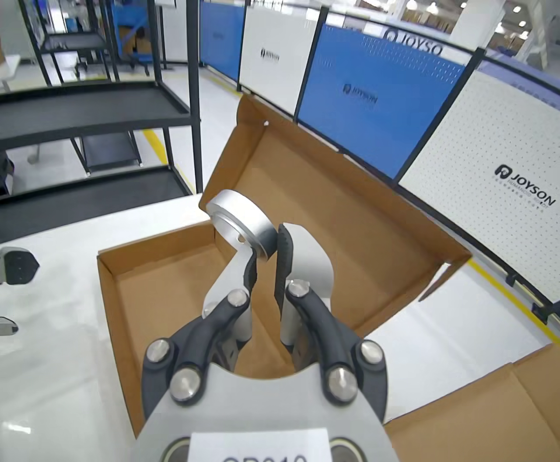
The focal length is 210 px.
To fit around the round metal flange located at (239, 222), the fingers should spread 1.8 inches.
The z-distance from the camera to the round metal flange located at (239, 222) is 4.3 inches.
